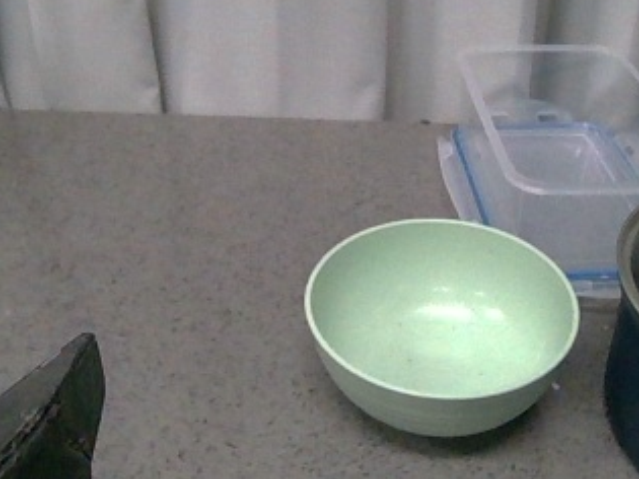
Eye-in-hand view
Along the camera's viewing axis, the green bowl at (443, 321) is 457 mm out.
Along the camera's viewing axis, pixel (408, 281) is 459 mm out.
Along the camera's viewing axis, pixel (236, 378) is 441 mm out.
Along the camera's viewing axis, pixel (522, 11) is 627 mm out.
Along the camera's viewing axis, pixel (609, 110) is 647 mm out.
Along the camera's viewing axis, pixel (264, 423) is 414 mm out.
